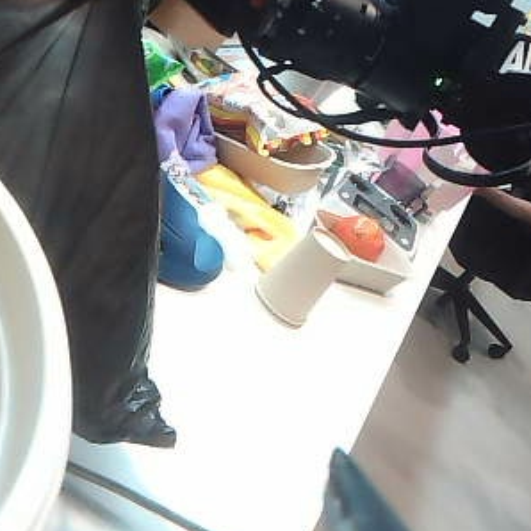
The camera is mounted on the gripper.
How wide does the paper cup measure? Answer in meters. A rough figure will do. About 0.06 m.
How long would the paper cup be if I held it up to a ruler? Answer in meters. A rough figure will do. About 0.11 m.
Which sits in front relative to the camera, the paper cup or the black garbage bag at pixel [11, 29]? The black garbage bag.
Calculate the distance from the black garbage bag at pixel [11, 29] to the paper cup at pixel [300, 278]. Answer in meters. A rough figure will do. About 0.54 m.
